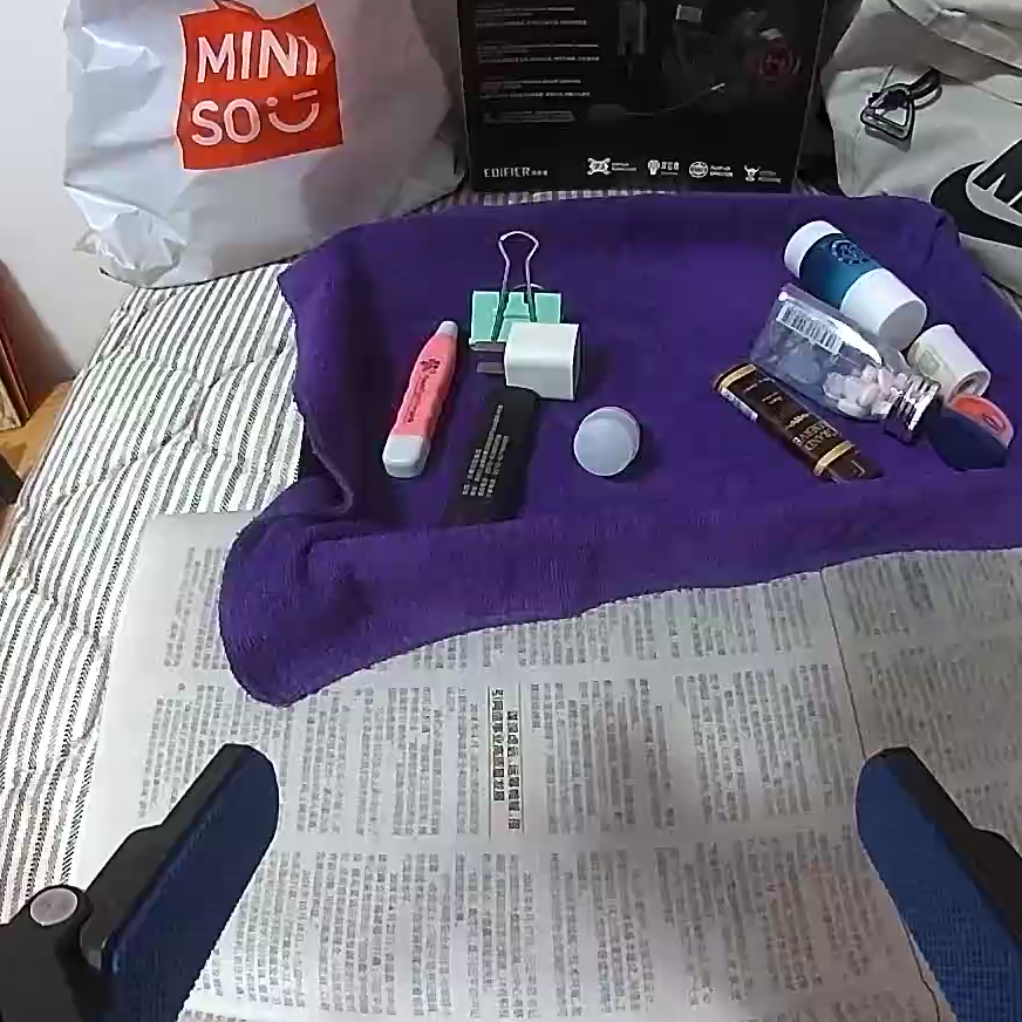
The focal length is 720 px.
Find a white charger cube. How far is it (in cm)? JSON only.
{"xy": [542, 361], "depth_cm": 28.5}
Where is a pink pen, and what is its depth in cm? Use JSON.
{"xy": [418, 399], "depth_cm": 29.1}
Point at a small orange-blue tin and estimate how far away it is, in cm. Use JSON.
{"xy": [973, 431], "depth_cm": 26.7}
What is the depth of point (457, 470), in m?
0.269
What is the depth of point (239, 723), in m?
0.226
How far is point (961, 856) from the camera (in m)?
0.077
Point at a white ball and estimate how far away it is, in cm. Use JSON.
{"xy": [606, 440], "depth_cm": 26.4}
